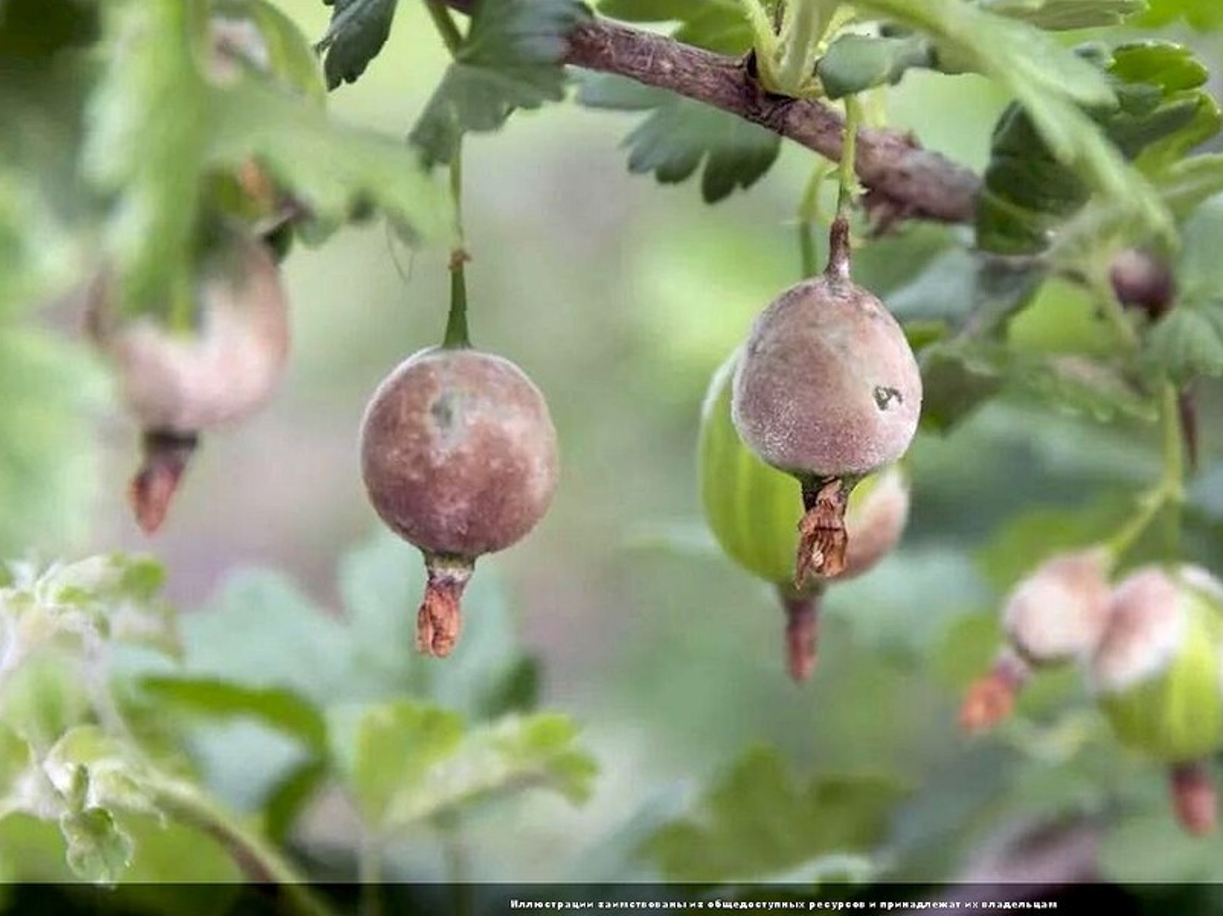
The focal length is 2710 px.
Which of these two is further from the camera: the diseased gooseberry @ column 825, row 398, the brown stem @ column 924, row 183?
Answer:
The brown stem.
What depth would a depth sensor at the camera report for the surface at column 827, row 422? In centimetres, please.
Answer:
About 21.0 centimeters.
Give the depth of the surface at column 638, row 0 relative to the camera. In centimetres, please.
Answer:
About 24.2 centimeters.
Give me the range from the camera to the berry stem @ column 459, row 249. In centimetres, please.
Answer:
About 21.8 centimeters.
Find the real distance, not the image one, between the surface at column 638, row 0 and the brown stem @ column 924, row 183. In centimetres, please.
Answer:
About 3.1 centimeters.
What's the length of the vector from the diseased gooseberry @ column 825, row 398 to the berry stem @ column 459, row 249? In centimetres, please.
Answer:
About 3.3 centimeters.
